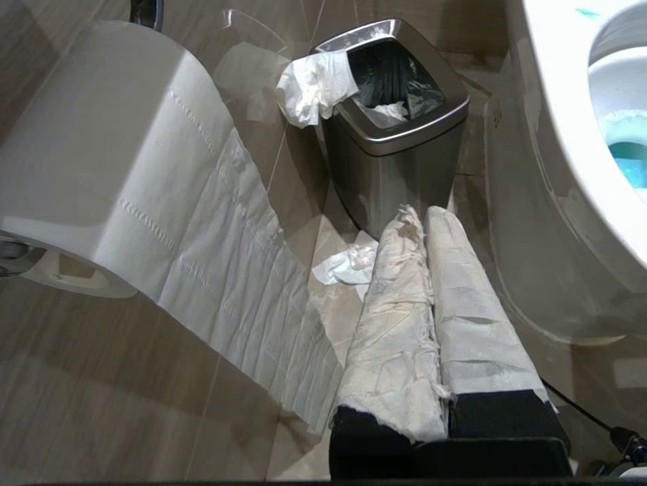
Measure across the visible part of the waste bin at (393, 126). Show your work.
Real size: about 21.7 cm
Edge pixels: (325, 139), (467, 113)
Size in pixels = sqrt((467 - 325)^2 + (139 - 113)^2) = 144 px
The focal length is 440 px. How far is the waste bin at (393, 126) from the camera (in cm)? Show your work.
Distance = focal length * real size / size in pixels = 440 * 21.7 / 144 = 66.3 cm
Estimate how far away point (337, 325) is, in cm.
76.4
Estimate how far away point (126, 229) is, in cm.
15.5
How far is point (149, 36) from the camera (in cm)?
17.6
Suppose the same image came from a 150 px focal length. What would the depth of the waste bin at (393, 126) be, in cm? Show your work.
Distance = focal length * real size / size in pixels = 150 * 21.7 / 144 = 22.6 cm
